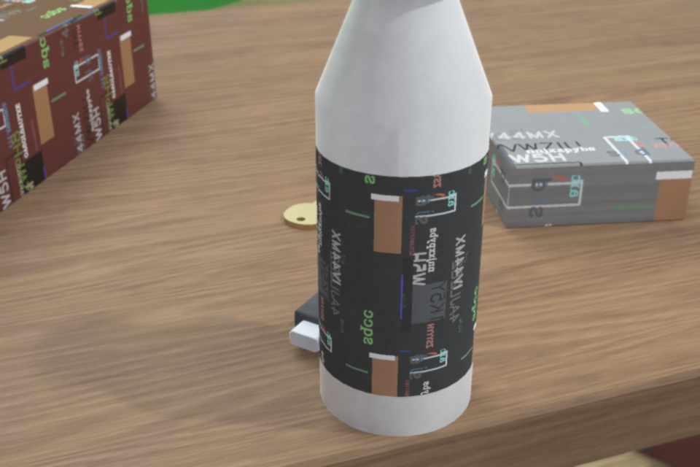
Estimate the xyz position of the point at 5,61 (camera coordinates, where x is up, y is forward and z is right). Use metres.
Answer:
(0.075, 0.414, -0.151)

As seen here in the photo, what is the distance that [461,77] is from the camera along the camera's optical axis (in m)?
0.25

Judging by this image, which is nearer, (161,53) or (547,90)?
(547,90)

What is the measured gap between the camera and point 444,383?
0.28 meters

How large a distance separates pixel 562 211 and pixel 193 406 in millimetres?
190

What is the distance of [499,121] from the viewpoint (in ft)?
1.46

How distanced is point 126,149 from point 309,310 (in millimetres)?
203

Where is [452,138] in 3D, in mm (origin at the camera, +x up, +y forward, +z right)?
(25, 247, 27)

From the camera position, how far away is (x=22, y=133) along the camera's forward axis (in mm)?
433

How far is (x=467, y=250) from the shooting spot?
0.27 metres

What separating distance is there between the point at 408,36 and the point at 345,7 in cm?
53.0

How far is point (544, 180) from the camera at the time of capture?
15.82 inches

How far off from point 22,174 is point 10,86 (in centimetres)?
4.2

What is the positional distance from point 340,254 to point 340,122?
0.130ft

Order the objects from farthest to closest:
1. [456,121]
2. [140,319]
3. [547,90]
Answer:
[547,90] → [140,319] → [456,121]

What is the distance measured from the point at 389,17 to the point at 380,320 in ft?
0.28

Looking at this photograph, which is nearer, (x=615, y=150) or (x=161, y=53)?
(x=615, y=150)

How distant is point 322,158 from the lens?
0.858 feet

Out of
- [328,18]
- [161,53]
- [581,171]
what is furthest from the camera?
[328,18]

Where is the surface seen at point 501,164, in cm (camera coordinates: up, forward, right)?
(3.0, 41.2, 6.6)

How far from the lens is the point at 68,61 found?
0.46 metres

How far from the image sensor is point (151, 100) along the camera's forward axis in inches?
21.83
